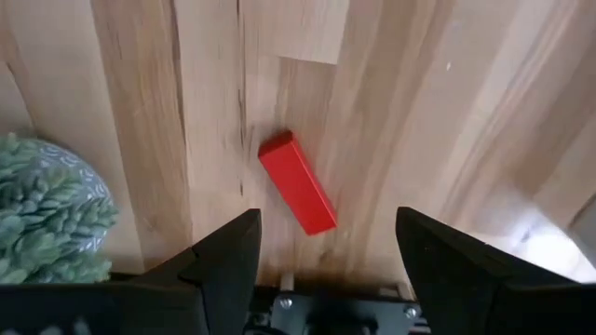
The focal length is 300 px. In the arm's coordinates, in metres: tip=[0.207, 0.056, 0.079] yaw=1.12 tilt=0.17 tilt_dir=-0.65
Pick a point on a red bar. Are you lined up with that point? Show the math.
Red bar: at (282, 158)
Where the gripper would land: (325, 121)
Error right in the picture ≈ -0.027 m
Error up in the picture ≈ -0.018 m
Picture right, in the arm's axes = (cos(yaw), sin(yaw)) = (cos(1.12), sin(1.12)) = (0.436, 0.900)
Picture up, in the arm's axes = (-sin(yaw), cos(yaw)) = (-0.900, 0.436)
Move = error right × picture right + error up × picture up = -0.027 × (0.436, 0.900) + (-0.018) × (-0.900, 0.436) = (0.004, -0.032) m
Target = tip + move = (0.207, 0.056) + (0.004, -0.032) = (0.211, 0.024) m
Distance to move = √(0.004² + (-0.032)²) = 0.032 m
Lined up (within 0.02 m)? 0.032 ≥ 0.02, so no
